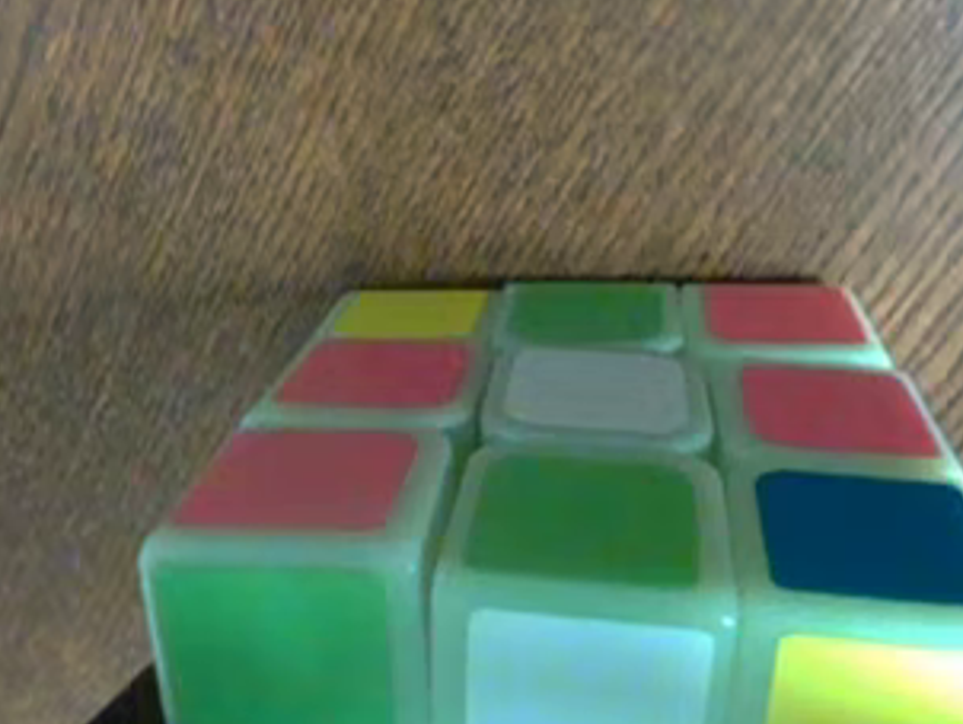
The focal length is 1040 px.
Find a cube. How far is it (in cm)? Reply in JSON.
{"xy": [585, 601], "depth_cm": 6.3}
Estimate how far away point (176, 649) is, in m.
0.064
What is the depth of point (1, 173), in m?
0.117
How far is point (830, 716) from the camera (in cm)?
6.3
